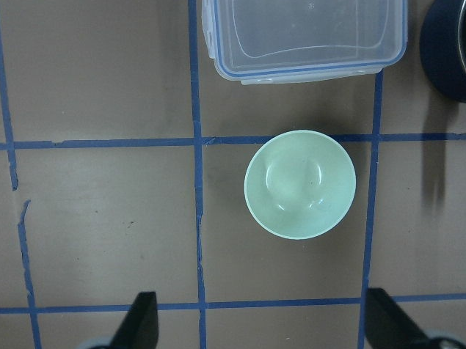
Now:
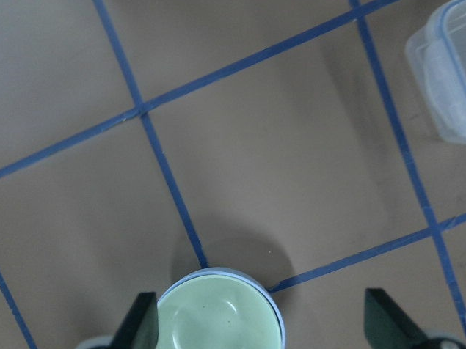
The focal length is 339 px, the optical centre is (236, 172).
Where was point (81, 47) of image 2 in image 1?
out of view
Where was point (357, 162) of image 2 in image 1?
[154, 64]
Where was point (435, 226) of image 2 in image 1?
[199, 138]
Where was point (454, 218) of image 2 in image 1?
[214, 137]
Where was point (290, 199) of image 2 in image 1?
[92, 75]
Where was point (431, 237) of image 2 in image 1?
[193, 146]
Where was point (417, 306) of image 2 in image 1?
[167, 197]
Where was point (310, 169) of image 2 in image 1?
[116, 56]
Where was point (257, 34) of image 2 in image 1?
out of view
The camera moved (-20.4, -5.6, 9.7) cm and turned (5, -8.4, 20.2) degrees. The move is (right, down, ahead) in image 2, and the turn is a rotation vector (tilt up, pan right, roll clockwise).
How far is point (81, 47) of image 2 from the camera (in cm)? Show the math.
Match in image 1: out of view, so can't triangulate
Estimated depth: about 36.8 cm
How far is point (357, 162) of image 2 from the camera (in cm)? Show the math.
Match in image 1: (154, 64)
Lens distortion: small
With the camera's turn undone = (154, 64) rotated by (-5, 8.4, -20.2) degrees = (180, 122)
Parallax in x = 180 - 357 = -177 px
Pixels from centre = 180 - 236 = -56 px
Depth = (focal length * move right - pixels from centre * move ahead) / parallax = (339 * (-20.4) - (-56) * 9.7) / (-177) = (-6915.6 - (-543.2)) / (-177) = -6372.4 / (-177) = 36.0 cm
